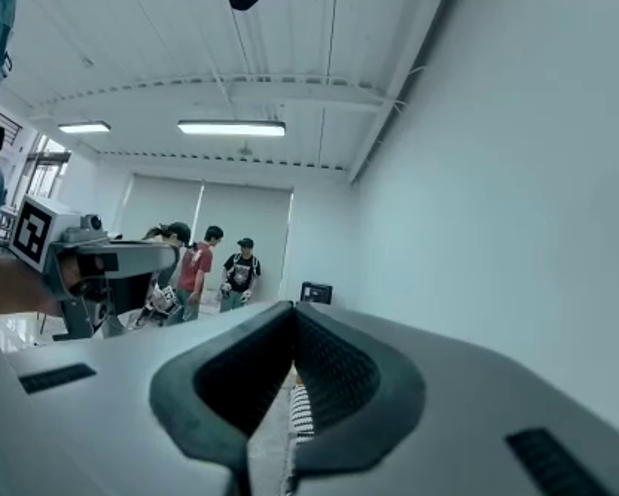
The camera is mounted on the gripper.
Question: how about the spot at pixel <162, 154>, is it farther than 7.8 m from the camera
Reply YES or NO.
Answer: NO.

Question: need distance the spot at pixel <347, 240> to the spot at pixel <345, 191>
A rough figure will do.
Answer: 0.8 m.

Question: At what distance from the camera does the spot at pixel <345, 191> appear? A rough figure will do.
Answer: 3.5 m.

Question: What's the camera's distance to the spot at pixel <195, 155>? A rough figure will do.
Answer: 3.4 m.

Question: From the camera's point of view, is the spot at pixel <442, 152> more than 0.7 m away? Reply YES or NO.
Answer: YES.

